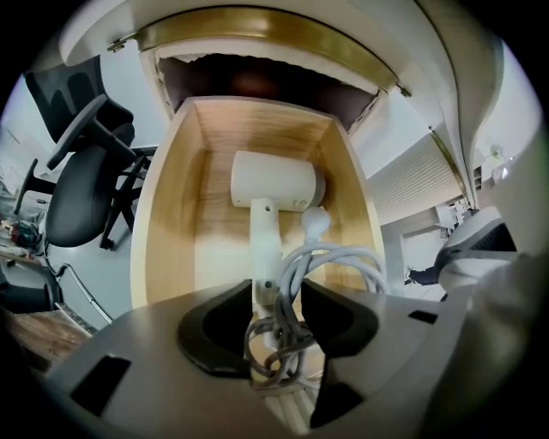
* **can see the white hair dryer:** yes
